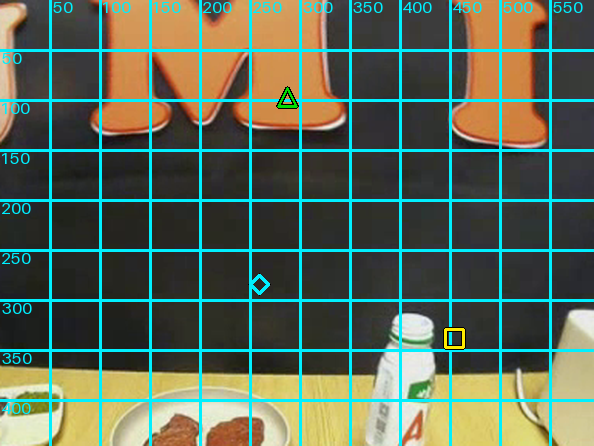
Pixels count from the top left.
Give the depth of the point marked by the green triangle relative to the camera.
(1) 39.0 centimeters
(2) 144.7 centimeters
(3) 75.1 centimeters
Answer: 3
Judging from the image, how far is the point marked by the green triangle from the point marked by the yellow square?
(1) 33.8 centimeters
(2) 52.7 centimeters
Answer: 2
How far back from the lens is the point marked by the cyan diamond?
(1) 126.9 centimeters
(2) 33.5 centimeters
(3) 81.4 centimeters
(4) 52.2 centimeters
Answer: 3
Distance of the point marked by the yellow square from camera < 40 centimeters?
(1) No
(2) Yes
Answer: 1
